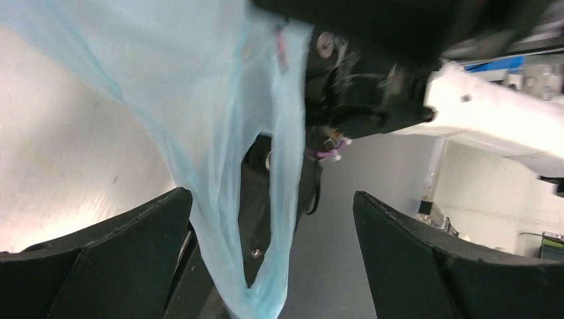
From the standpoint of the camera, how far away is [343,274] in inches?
18.16

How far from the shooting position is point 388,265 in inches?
3.89

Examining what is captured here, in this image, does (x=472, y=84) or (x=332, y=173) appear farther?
(x=332, y=173)

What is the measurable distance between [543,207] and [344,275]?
1974mm

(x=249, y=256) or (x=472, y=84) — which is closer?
(x=472, y=84)

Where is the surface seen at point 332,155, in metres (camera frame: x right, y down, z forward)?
(0.073, -0.010, 0.406)

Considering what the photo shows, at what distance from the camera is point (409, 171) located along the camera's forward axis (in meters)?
0.61

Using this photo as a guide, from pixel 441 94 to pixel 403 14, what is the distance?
0.537 ft

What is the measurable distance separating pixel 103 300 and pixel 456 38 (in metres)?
0.13

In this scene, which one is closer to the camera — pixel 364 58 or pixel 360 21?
pixel 360 21

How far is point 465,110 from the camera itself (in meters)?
0.24

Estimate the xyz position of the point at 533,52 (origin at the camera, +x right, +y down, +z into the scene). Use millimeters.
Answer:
(401, -175, 451)

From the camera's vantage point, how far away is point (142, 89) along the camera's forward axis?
224 millimetres

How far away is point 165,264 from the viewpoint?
11.8cm

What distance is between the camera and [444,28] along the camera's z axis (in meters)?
0.10

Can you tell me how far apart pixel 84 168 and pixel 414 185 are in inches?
24.18

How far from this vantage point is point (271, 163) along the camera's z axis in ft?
1.04
